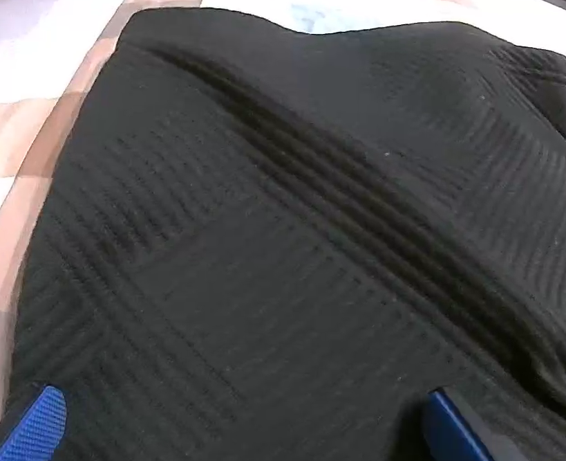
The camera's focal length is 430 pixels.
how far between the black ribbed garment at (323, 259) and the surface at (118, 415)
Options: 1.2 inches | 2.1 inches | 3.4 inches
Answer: 3.4 inches
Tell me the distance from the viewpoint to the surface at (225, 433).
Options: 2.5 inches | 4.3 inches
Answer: 4.3 inches
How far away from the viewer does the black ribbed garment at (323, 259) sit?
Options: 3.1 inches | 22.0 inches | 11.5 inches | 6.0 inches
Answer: 6.0 inches
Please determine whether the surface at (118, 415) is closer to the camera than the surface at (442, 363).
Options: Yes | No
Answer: Yes
